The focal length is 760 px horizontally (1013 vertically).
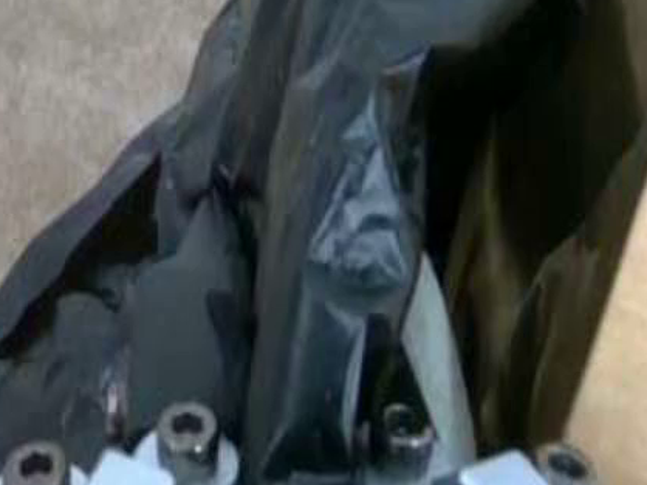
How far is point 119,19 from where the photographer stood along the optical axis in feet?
2.629

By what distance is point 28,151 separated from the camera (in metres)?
0.669

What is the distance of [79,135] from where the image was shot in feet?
2.312

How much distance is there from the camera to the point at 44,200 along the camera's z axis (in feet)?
2.118

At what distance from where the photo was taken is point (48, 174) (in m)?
0.667

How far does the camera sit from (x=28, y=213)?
24.89 inches

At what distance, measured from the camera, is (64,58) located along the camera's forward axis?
0.740 m
